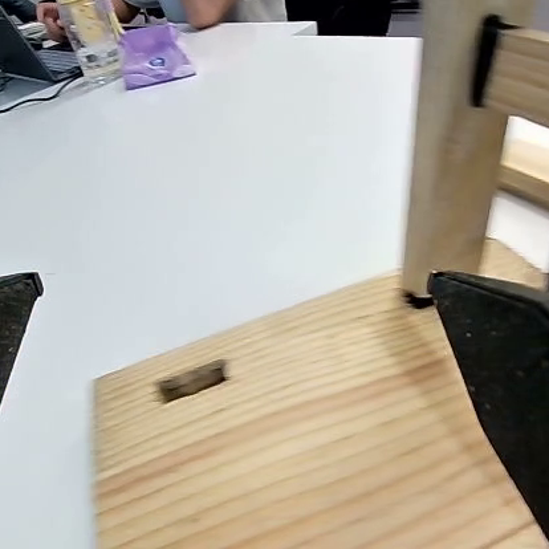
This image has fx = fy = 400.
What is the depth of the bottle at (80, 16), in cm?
67.2
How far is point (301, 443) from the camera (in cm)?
16.3
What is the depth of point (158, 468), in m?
0.174
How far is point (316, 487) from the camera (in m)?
0.149
